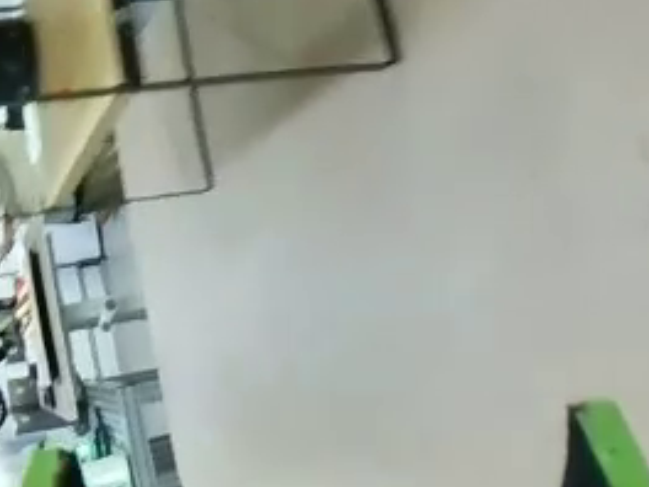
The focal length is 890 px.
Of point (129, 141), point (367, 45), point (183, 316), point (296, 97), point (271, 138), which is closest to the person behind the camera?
point (367, 45)

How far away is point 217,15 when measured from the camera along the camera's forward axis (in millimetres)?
754

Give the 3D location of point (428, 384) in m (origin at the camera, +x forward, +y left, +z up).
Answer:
(0.526, -0.063, -0.085)

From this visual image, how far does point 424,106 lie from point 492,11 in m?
0.086

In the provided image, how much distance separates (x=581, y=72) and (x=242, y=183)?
44.6 centimetres

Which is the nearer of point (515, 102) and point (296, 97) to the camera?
point (515, 102)

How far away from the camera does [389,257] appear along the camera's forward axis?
544mm

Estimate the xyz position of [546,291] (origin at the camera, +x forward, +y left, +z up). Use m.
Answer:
(0.406, -0.104, -0.023)

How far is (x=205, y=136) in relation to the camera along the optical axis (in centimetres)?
84.1

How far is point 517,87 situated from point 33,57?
0.456 m

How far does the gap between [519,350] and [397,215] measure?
12.9cm

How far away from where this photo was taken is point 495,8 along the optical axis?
40.1 cm

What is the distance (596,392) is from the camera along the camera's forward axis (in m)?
0.384

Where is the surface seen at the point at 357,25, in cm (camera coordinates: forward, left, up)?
(52.6, -2.1, 13.2)

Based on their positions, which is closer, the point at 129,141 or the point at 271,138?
the point at 271,138

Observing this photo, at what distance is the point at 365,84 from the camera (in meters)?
0.531

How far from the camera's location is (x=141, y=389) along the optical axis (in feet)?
8.149

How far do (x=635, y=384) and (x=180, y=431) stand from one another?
879mm

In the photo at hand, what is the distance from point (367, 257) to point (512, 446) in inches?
6.73

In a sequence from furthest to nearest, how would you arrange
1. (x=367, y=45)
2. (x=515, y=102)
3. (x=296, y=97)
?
(x=296, y=97) → (x=367, y=45) → (x=515, y=102)

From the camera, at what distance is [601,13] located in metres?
0.339

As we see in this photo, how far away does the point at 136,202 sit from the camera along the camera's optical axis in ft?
3.823

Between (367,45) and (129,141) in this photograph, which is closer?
(367,45)
